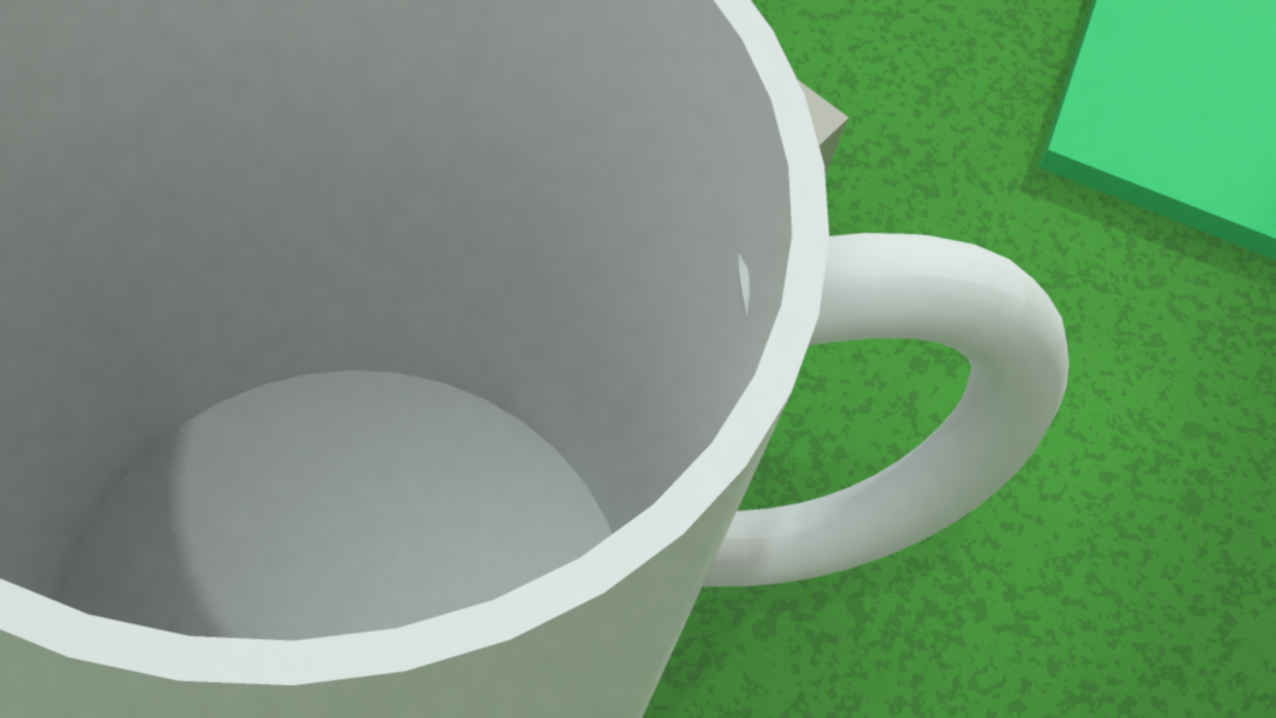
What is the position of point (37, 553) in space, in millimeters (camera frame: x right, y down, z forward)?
(-75, 24, 194)

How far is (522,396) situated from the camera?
0.223 meters

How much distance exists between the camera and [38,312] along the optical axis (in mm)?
174

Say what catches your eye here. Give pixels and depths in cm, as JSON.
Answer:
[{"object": "mug", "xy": [434, 352], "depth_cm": 22.4}]

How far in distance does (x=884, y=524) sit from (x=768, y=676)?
41mm

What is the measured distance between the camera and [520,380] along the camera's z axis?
22.0 cm

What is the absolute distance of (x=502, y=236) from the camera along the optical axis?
192 millimetres

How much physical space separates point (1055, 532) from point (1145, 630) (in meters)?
0.019

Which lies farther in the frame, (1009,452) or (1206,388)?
(1206,388)

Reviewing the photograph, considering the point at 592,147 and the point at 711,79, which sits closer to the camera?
the point at 711,79

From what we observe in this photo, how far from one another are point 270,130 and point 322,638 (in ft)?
0.295

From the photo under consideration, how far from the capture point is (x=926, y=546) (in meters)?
0.233

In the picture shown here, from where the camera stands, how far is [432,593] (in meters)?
0.215

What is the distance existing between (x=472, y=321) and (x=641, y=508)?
35mm

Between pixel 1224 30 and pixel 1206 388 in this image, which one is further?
pixel 1224 30

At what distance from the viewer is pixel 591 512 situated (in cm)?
22.4

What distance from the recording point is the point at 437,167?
0.184m

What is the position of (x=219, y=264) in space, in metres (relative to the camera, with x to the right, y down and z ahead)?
(-0.053, -0.012, 0.196)
